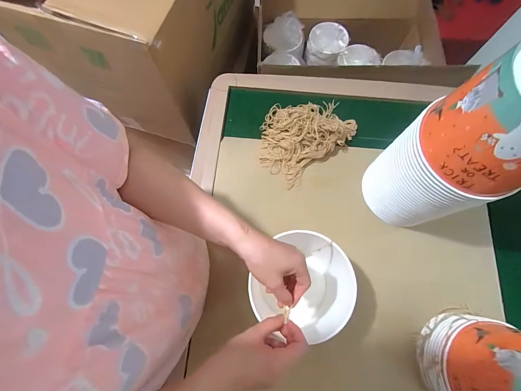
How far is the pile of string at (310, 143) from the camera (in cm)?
60.7
